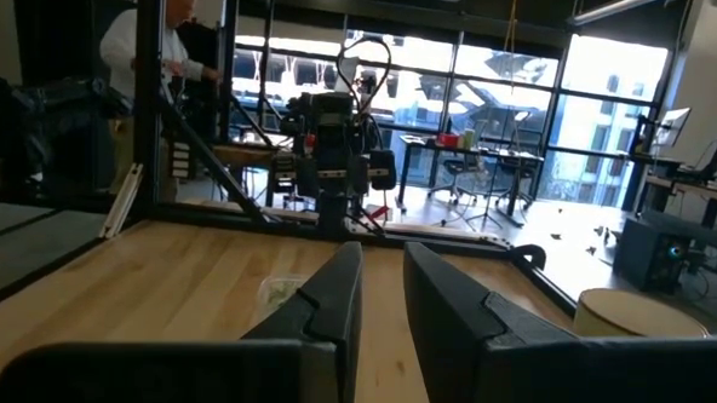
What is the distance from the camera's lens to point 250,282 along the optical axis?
0.56m

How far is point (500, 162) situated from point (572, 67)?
54.55 inches

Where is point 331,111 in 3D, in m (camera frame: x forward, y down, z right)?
(0.621, -0.142, -0.043)

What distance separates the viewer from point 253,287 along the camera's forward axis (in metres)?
0.55

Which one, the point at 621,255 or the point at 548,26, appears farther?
the point at 548,26

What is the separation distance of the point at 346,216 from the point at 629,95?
505.5 cm

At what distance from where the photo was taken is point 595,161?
464.4 cm

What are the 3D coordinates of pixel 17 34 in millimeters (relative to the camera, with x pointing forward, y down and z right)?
(2992, -1302, -2658)

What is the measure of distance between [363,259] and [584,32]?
489.7 cm

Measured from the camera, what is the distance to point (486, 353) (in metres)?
0.06

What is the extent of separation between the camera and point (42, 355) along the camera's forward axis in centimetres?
3.4

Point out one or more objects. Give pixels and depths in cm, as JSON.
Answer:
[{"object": "table", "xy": [187, 265], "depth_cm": 58.3}]

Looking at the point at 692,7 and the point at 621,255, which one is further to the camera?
the point at 692,7

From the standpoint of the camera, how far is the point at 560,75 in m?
4.48

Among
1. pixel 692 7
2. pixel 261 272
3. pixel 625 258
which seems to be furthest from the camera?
pixel 692 7

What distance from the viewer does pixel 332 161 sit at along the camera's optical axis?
23.63 inches

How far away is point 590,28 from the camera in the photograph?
4.38 metres

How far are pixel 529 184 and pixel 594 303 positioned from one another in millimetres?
4581
